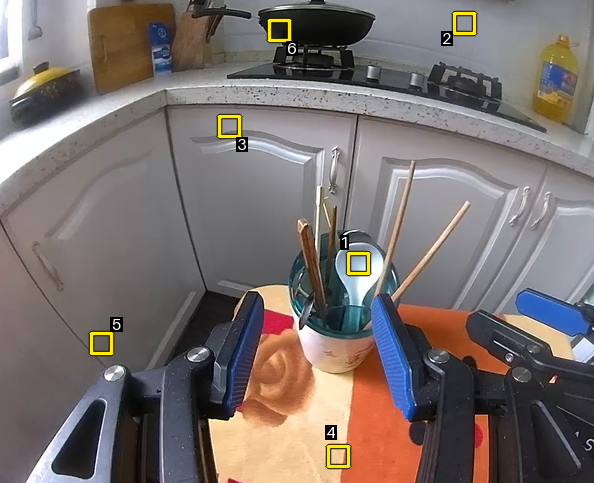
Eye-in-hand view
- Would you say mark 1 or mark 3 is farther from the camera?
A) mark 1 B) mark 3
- B)
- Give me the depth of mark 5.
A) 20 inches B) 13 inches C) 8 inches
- A)
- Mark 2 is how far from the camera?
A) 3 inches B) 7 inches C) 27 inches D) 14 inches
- C)
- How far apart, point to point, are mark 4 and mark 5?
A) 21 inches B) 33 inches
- A)
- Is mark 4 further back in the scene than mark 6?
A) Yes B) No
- B)
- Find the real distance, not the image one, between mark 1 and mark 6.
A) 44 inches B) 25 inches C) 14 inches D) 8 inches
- B)
